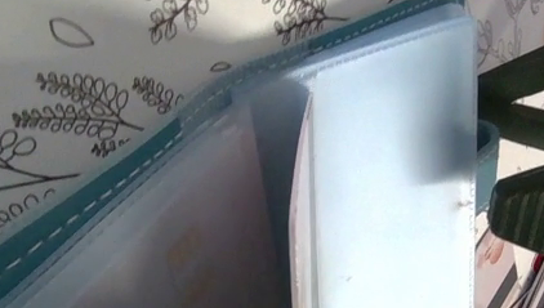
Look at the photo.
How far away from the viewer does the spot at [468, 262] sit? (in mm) approximately 157 millimeters
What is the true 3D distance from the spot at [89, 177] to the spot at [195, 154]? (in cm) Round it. approximately 2 centimeters
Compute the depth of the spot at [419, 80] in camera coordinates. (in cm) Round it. approximately 13 centimeters
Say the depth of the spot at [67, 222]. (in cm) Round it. approximately 9 centimeters
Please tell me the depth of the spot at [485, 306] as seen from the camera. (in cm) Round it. approximately 22 centimeters
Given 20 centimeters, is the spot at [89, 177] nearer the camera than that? yes
